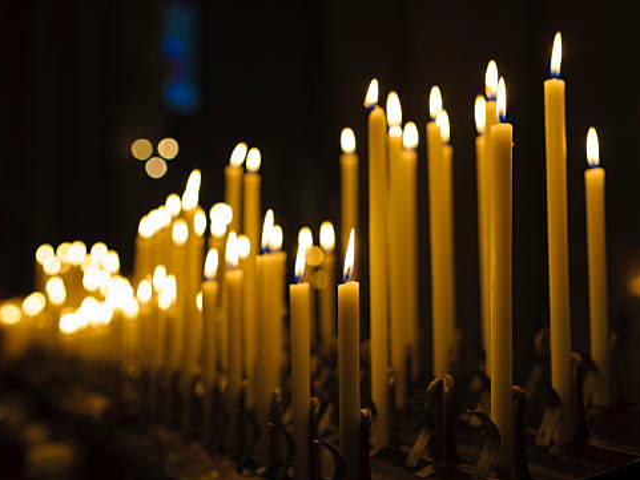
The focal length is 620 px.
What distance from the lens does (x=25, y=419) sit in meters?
2.03

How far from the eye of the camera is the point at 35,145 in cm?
539

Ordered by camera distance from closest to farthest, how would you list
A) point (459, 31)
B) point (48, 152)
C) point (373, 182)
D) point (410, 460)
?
point (410, 460) → point (373, 182) → point (459, 31) → point (48, 152)

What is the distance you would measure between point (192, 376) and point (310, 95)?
3.95 meters

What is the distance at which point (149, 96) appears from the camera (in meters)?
4.69

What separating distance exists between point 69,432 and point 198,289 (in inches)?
32.4

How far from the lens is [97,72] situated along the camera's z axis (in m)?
4.64

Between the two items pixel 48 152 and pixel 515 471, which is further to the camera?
pixel 48 152

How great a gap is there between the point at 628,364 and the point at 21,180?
570 centimetres

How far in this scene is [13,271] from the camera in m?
5.56

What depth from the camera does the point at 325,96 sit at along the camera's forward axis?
6.94 ft

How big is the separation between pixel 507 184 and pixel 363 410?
0.22 m

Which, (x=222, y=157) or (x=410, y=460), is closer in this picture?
(x=410, y=460)

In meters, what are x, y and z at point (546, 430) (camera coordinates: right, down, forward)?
(0.21, 0.18, 0.57)

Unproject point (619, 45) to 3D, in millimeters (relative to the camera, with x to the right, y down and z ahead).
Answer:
(583, -378, 1180)

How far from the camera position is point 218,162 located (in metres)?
6.61

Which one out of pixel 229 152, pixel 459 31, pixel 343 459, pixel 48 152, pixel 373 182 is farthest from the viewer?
pixel 229 152

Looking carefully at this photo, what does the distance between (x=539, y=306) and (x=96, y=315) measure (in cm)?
103

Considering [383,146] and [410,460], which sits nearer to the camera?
[410,460]

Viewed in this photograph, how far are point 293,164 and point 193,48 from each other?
3392mm

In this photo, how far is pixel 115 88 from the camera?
4.44 metres

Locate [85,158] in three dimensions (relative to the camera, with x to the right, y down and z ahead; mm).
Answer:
(-1717, -596, 4653)

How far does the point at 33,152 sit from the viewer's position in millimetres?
5457
